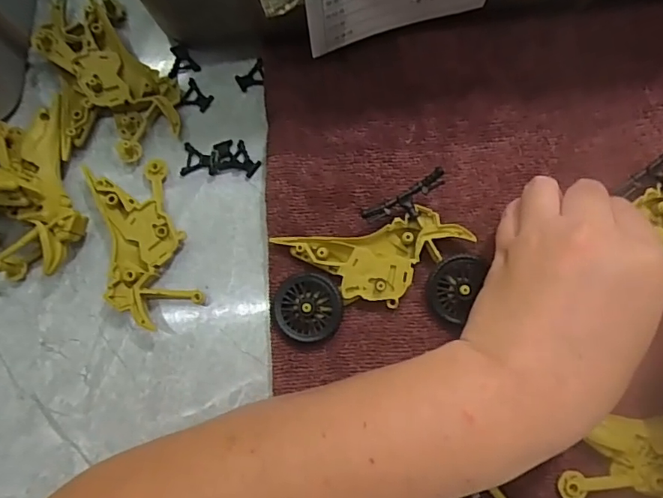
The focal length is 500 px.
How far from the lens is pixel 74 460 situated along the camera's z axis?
11.00 inches

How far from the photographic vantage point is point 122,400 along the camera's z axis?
0.286 m

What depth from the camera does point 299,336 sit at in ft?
0.889

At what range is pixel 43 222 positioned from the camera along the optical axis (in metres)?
0.280

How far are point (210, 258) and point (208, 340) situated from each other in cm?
4.7

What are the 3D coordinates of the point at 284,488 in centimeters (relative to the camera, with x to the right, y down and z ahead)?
(-1.8, 9.3, 19.7)

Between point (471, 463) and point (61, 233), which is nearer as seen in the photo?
point (471, 463)

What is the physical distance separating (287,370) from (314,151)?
12.6cm

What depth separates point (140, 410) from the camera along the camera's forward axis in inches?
11.17

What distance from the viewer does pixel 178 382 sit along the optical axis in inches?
11.27

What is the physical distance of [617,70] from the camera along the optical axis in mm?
293

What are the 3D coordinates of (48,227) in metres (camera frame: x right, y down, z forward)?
(-0.158, -0.012, 0.281)

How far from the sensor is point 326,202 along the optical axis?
28.9 centimetres

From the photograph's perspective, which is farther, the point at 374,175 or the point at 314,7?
the point at 374,175

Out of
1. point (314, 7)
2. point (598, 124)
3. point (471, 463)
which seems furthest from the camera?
point (598, 124)

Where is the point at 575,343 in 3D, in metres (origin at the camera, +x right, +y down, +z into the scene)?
(0.093, 0.036, 0.193)

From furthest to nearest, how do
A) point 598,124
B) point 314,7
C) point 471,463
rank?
1. point 598,124
2. point 314,7
3. point 471,463

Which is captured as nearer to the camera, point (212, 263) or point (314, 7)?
point (314, 7)

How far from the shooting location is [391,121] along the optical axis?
0.978 feet

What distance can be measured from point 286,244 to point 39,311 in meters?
0.153

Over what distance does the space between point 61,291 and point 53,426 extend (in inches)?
3.01

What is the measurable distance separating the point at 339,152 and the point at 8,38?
0.702 ft

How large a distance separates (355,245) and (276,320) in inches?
2.35
